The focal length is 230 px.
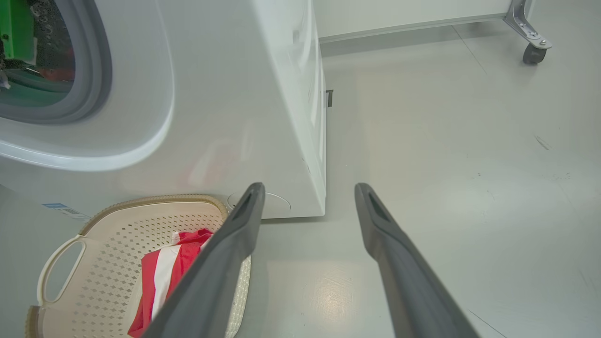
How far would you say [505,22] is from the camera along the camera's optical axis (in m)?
0.648

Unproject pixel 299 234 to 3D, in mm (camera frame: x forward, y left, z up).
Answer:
(457, 2, -97)

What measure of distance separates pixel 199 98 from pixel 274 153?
0.105 m

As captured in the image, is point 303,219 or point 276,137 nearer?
point 276,137

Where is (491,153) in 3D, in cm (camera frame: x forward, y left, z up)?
(46.8, -40.1, 6.9)

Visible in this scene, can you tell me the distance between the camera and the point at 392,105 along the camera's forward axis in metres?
0.618

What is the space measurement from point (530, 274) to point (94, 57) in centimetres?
62.3

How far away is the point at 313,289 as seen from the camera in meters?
0.391

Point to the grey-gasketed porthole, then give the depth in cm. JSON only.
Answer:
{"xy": [94, 71], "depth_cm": 22.7}

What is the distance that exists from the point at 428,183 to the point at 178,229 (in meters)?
0.509

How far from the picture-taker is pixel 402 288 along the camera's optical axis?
0.207ft

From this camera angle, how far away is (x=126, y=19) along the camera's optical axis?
7.47 inches

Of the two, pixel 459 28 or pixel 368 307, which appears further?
pixel 459 28

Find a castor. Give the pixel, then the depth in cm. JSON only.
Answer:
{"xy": [532, 52], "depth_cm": 57.0}

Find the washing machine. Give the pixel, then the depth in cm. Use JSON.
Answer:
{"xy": [282, 117], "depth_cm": 24.7}

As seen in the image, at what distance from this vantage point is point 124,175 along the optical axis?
0.343 meters

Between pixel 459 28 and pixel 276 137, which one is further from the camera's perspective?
pixel 459 28

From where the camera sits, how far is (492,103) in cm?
54.4

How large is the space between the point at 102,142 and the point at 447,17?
2.993ft

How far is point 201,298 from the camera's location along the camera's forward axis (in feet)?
0.196
